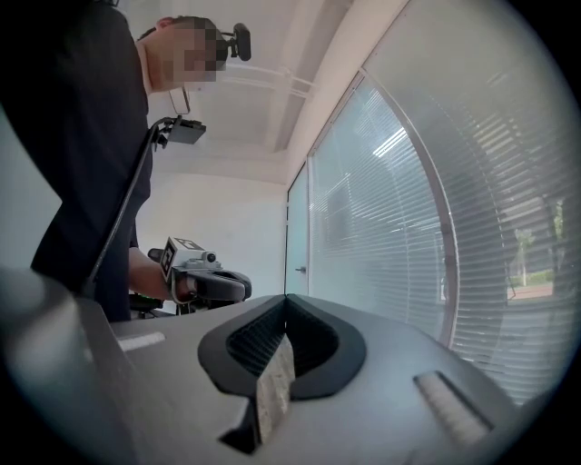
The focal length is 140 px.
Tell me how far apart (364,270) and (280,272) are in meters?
1.514

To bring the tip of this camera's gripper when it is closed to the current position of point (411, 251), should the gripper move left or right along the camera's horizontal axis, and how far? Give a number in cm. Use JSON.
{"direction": "right", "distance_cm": 46.6}

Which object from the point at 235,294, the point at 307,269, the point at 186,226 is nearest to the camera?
the point at 235,294

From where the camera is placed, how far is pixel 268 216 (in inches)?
85.59

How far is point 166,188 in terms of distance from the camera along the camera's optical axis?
1.861 metres

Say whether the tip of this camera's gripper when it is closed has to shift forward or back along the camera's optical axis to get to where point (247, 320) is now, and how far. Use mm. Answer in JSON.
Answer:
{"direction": "back", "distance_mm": 41}

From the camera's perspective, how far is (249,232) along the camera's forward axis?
2.035 m

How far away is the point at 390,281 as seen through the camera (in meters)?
0.472

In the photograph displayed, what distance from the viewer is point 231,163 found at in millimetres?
2268

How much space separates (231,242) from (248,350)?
6.706ft

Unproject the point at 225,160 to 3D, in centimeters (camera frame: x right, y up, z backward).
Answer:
(-115.6, 125.4, -226.0)

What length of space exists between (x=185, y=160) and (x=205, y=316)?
120.28 inches

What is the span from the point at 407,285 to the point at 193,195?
8.637ft

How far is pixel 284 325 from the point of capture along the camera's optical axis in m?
0.094

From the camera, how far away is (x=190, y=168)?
206.0 centimetres

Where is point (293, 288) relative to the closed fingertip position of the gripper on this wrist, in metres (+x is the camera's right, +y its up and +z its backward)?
(0.072, -0.676, -1.475)

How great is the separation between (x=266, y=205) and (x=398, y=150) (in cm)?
194.8

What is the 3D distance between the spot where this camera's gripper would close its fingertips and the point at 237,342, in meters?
0.056

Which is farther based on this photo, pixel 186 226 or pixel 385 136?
pixel 186 226

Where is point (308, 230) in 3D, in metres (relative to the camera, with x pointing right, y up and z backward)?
(0.191, -0.019, -1.307)

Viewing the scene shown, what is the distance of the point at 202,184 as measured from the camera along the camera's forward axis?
6.694ft

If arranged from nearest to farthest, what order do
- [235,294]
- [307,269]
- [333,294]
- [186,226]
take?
[235,294] → [333,294] → [307,269] → [186,226]

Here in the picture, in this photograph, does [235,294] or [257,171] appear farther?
[257,171]

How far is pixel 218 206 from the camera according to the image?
2016mm

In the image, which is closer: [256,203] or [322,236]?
[322,236]

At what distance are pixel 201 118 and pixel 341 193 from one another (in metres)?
2.698

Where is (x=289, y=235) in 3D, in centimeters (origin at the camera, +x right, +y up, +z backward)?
(1.3, -11.1, -202.4)
